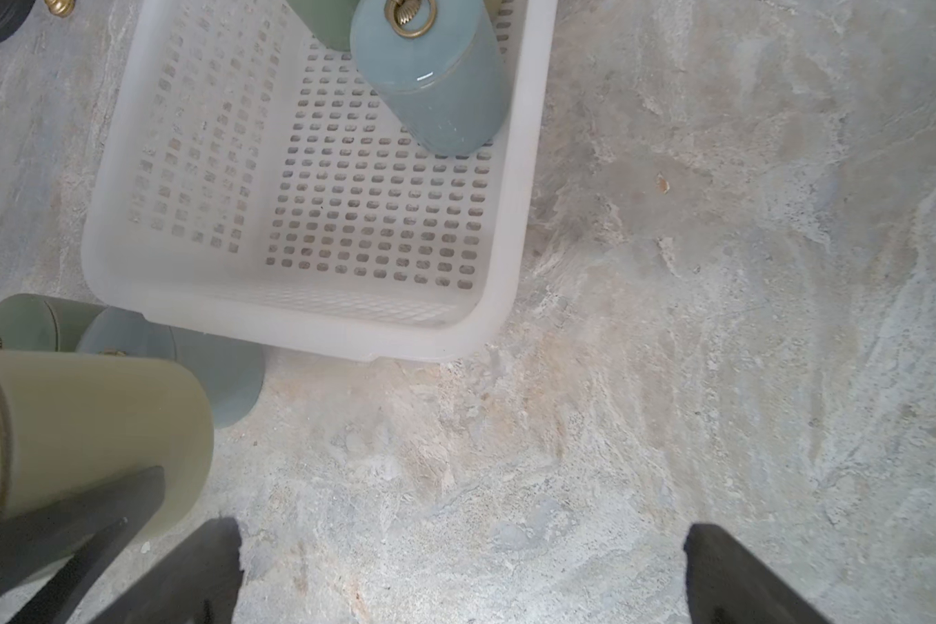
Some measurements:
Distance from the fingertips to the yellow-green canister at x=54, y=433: 0.138 m.
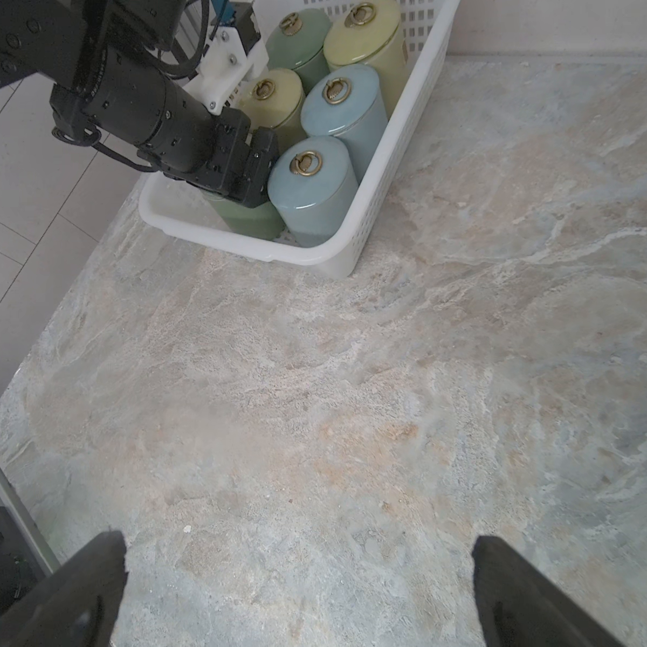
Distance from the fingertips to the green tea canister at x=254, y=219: 0.357 m.
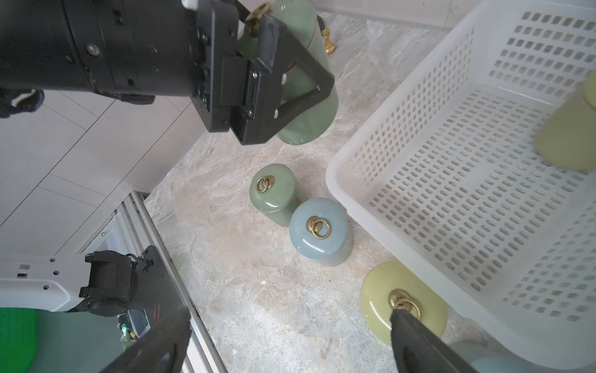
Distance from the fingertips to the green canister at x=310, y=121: 0.153 m.
